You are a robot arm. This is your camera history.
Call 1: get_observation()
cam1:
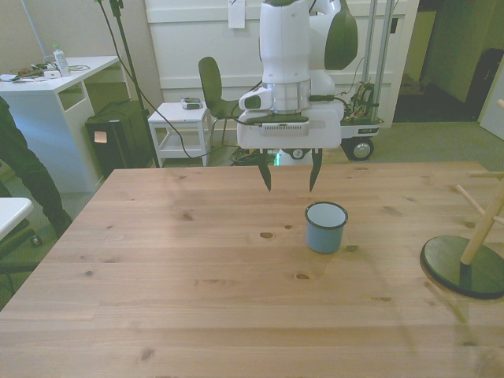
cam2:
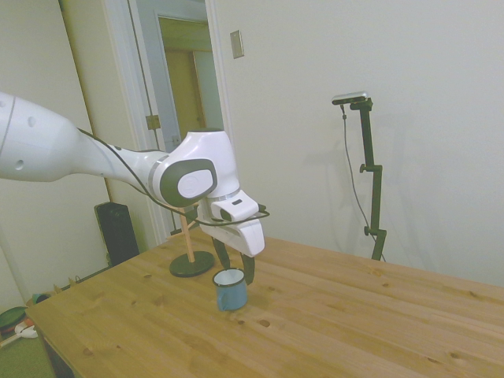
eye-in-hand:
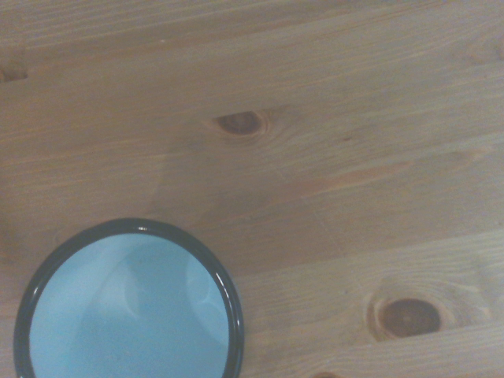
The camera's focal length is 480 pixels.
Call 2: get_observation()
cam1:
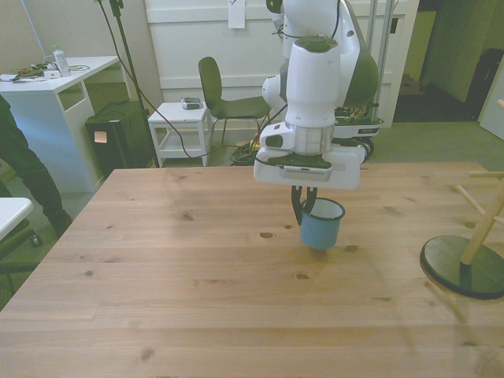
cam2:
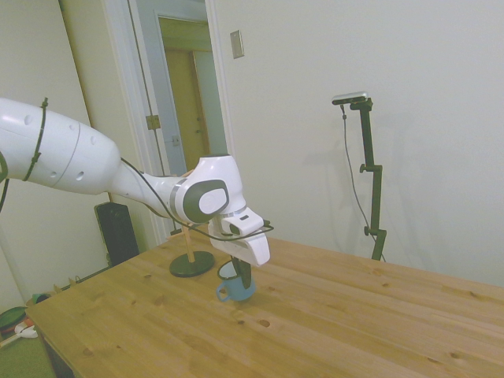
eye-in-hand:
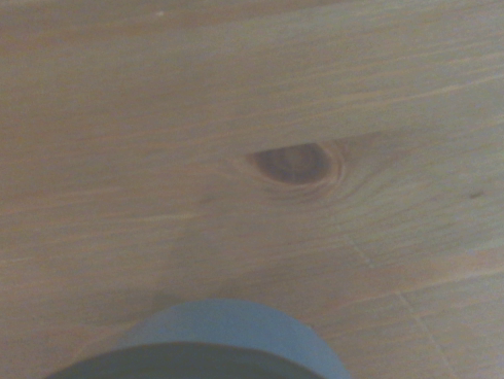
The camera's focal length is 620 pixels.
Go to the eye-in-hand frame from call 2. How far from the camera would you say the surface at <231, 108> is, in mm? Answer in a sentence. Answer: Looking through the camera, the surface at <231, 108> is about 217 mm away.
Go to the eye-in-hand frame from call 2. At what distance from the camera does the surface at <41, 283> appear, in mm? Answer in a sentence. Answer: Looking through the camera, the surface at <41, 283> is about 209 mm away.
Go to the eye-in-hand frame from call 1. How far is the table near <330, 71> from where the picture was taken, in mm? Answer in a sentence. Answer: Seen from the camera, the table near <330, 71> lies at a depth of 284 mm.
